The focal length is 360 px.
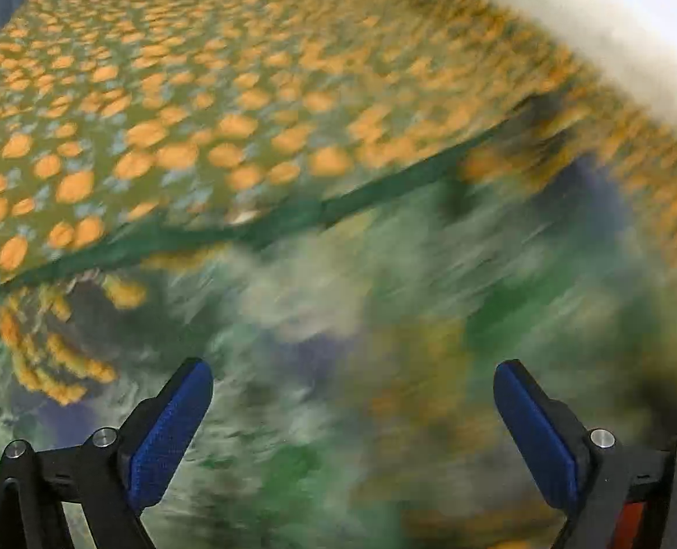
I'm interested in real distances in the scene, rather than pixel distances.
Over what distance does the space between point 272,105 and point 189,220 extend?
0.836 feet

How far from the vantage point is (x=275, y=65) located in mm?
537

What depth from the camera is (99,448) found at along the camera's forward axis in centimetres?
6.4

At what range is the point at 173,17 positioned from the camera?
0.577 m

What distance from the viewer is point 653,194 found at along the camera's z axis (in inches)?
27.84

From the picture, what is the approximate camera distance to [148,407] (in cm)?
8.3

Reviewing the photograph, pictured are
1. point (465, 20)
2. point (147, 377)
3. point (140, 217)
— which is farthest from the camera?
point (465, 20)

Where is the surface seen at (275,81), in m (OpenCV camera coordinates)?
(-0.101, -0.302, 0.503)

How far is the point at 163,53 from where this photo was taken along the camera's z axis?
18.91 inches

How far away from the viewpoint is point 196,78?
455 mm

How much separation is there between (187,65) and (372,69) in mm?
365

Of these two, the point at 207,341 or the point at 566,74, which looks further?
the point at 566,74

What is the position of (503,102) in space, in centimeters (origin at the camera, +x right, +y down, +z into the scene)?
(41.0, -42.9, 75.9)

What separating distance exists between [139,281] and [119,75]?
433 mm

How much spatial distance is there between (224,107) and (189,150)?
0.343 feet

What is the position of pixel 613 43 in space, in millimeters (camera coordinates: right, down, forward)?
(963, -812, 787)

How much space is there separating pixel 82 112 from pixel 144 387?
0.404 m

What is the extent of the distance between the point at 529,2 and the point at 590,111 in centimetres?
65.7

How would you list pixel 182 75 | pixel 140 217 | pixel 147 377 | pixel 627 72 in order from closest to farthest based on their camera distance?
pixel 147 377
pixel 140 217
pixel 182 75
pixel 627 72

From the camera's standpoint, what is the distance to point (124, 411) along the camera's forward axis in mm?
159

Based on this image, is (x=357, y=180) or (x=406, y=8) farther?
(x=406, y=8)

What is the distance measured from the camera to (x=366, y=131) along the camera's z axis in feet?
1.604

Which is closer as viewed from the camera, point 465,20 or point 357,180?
point 357,180
